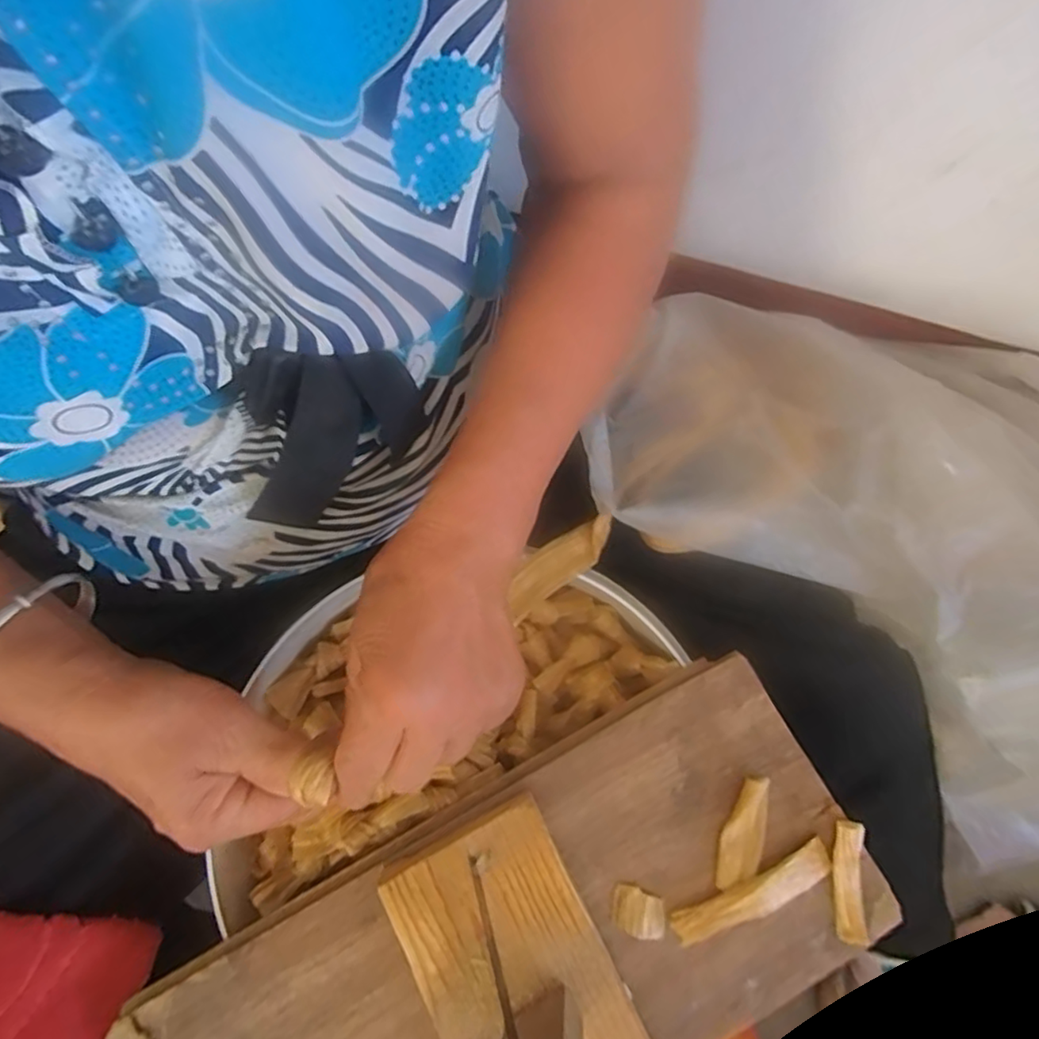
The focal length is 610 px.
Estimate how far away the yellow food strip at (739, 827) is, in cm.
32.4
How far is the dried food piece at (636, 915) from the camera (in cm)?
32.0
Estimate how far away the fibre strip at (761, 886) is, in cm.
31.7
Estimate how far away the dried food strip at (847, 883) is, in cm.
32.0
